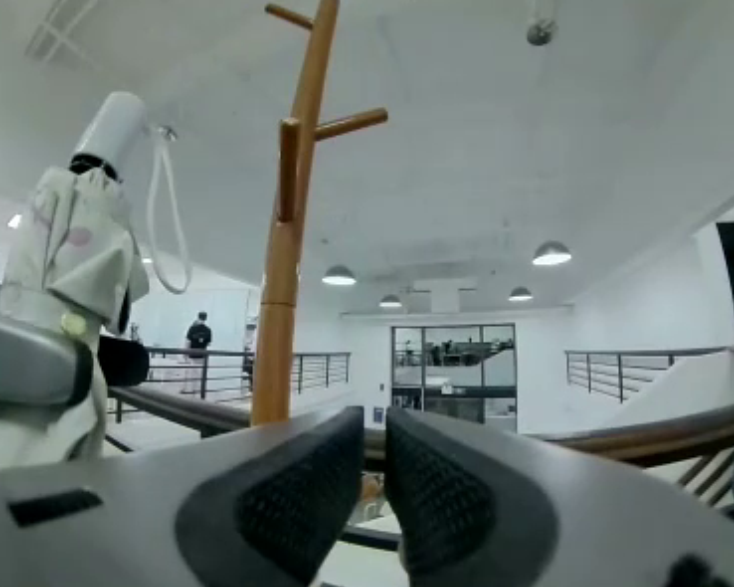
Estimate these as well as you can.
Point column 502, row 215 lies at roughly 176.2 in from the camera.
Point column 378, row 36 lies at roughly 79.1 in from the camera.
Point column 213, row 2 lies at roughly 64.1 in from the camera.
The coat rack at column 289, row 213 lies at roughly 10.3 in from the camera.
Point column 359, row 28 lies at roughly 76.5 in from the camera.
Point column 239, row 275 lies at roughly 231.1 in from the camera.
